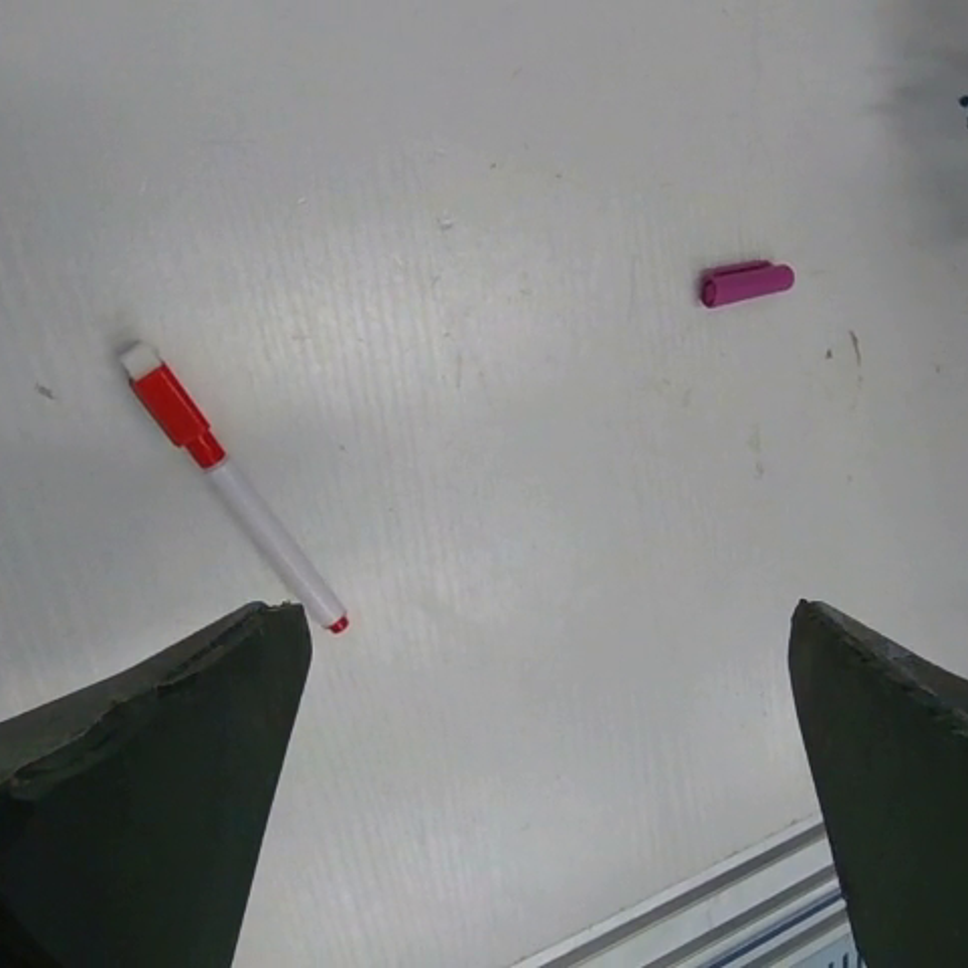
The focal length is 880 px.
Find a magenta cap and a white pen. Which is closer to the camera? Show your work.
Magenta cap: at (749, 281), depth: about 34.8 cm
White pen: at (166, 402), depth: about 25.8 cm
Depths: 25.8 < 34.8
Answer: white pen
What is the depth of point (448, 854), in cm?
35.0
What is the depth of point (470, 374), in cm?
31.2
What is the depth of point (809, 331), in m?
0.379
